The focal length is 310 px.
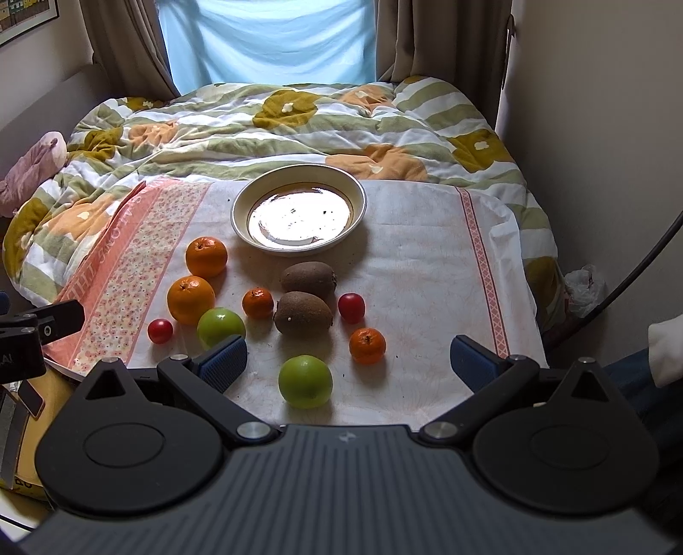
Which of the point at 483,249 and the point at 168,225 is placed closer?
the point at 483,249

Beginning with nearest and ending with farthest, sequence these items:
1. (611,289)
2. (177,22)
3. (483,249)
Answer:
(483,249)
(611,289)
(177,22)

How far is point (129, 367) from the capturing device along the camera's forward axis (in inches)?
12.53

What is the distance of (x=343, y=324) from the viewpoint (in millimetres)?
365

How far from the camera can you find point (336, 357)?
33.7 cm

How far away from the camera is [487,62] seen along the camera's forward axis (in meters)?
1.159

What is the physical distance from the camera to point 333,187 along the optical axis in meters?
0.513

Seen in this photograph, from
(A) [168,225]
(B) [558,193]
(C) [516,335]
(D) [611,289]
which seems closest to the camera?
(C) [516,335]

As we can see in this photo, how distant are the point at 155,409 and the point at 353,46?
172.1cm

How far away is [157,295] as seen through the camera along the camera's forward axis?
391 mm

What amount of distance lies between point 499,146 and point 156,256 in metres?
0.982

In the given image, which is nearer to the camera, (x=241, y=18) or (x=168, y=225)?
(x=168, y=225)

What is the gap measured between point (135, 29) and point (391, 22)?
1278mm

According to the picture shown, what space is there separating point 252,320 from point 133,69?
68.50 inches

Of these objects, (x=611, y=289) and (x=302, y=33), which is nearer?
(x=611, y=289)

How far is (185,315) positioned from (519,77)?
145.2 centimetres

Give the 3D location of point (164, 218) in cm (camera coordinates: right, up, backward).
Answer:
(-32.0, 7.7, -49.6)

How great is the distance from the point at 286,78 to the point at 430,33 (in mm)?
799

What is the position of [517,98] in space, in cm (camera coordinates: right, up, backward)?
(75.0, 71.6, -111.0)

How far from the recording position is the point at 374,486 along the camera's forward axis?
42 millimetres

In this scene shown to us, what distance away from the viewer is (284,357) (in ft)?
1.109

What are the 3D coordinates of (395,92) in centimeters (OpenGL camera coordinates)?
(21.9, 74.4, -124.1)

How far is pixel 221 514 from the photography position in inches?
1.32
